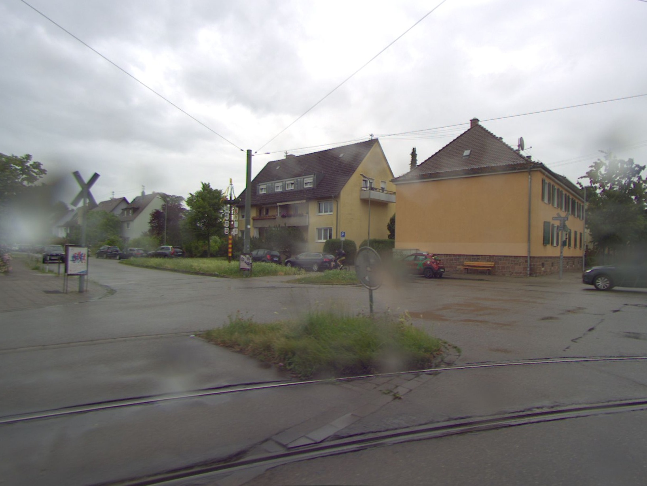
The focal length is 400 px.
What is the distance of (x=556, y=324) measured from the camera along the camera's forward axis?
25.1ft

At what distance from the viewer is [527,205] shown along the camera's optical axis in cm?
2519

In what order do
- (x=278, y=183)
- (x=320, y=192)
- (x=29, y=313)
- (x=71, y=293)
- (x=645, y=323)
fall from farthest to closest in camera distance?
(x=278, y=183) > (x=320, y=192) > (x=71, y=293) > (x=29, y=313) > (x=645, y=323)

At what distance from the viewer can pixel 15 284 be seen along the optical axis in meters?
14.1

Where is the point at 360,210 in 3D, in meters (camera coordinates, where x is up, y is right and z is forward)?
(3.34, 3.95, 43.00)

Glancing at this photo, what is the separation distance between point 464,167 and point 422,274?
852cm

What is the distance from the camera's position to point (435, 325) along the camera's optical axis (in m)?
29.0

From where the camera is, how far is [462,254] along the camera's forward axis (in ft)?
91.8

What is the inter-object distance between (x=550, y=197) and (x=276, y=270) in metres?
20.0

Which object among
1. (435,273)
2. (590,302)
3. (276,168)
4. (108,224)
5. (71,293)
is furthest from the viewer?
(108,224)

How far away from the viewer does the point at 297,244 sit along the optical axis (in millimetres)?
38127

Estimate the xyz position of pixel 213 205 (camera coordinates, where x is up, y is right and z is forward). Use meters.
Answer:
(4.42, -13.66, 49.84)

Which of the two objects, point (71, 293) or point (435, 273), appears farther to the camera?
point (435, 273)

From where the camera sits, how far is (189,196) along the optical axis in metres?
48.7

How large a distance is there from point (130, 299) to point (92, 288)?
4.17m

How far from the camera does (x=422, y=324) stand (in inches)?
1160

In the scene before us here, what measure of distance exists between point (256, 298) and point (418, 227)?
2108 cm

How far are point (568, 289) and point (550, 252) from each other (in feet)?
52.9

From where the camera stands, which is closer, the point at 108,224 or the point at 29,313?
the point at 29,313

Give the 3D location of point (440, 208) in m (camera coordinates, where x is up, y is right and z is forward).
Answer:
(2.41, 8.52, 29.00)

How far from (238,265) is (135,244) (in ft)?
130

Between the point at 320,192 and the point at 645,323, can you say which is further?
the point at 320,192

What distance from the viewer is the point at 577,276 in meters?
24.2
